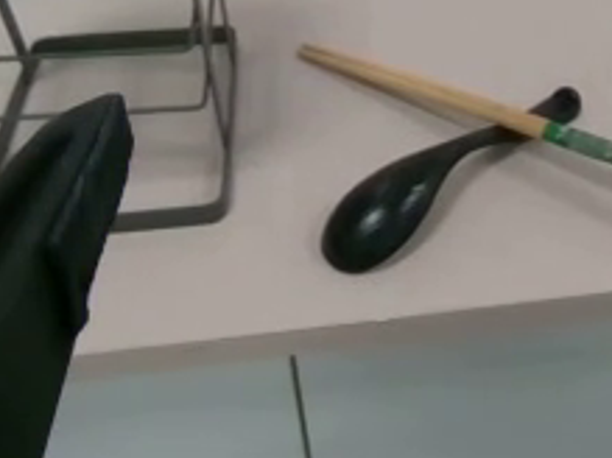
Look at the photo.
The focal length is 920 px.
Report the depth value at point (x=15, y=238). Answer in centimetres.
=> 10.5 centimeters
Report the depth value at point (x=596, y=411). Answer in centimetres.
=> 46.3 centimeters
Report the depth value at point (x=224, y=300). Answer in centimetres.
=> 40.1 centimeters
Report the depth value at point (x=266, y=353). Answer in centimetres.
=> 39.2 centimeters
Report the depth value at point (x=333, y=199). Answer in centimetres.
=> 43.9 centimeters
Report the depth value at point (x=300, y=300). Answer in centimetres.
=> 39.7 centimeters
Between point (x=15, y=238) and point (x=451, y=305), how far is it? Answer in centimetres.
=> 29.8 centimeters
